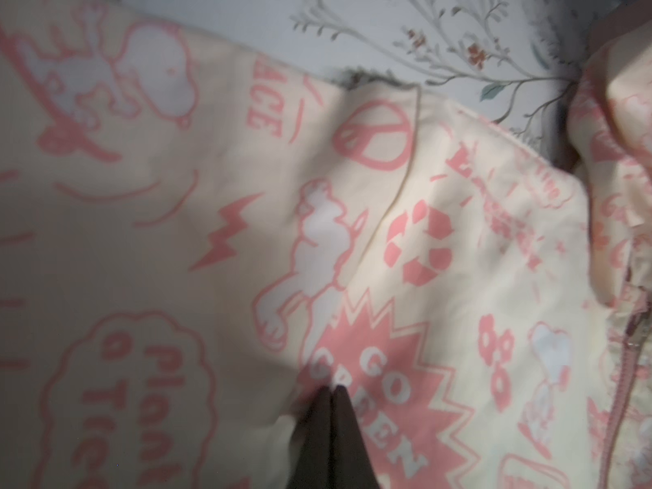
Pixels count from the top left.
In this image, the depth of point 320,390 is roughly 9.0 centimeters.
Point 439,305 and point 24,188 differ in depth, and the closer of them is point 24,188.
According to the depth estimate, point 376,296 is 10.0 centimeters from the camera.
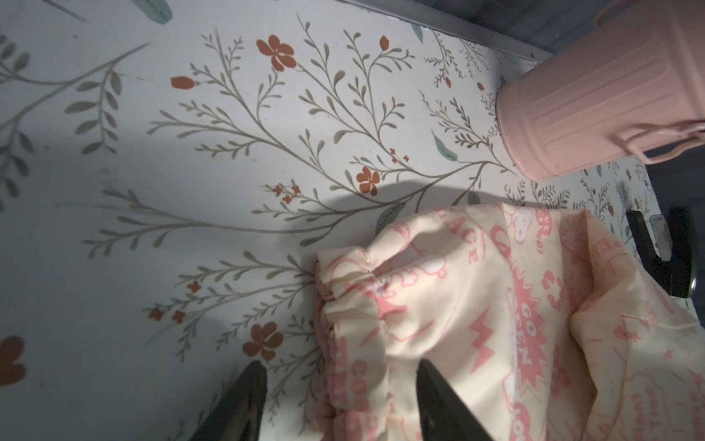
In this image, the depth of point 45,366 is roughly 7.2 centimeters.
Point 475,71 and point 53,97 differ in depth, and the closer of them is point 53,97.
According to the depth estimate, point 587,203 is 30.9 centimeters from the camera.
